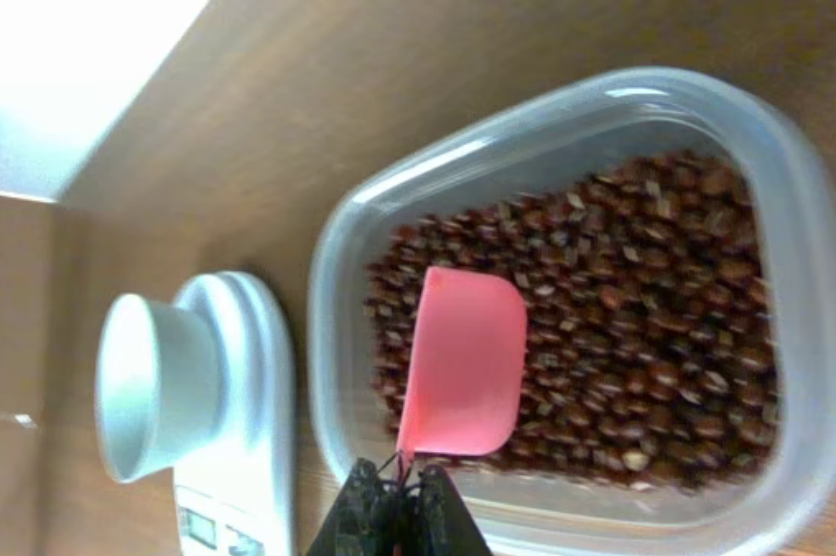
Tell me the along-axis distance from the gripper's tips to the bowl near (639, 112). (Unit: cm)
6.0 centimetres
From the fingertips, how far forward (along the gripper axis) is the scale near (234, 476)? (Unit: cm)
20.0 centimetres
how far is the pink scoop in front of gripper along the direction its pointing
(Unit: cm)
2.2 centimetres
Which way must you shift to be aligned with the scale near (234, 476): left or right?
Left
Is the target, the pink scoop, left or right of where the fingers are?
Right
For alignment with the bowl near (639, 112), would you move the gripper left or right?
Right
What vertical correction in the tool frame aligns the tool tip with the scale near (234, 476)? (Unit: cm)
Down by 18.6 centimetres
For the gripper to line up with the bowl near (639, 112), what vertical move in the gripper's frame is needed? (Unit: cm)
Up by 5.8 centimetres
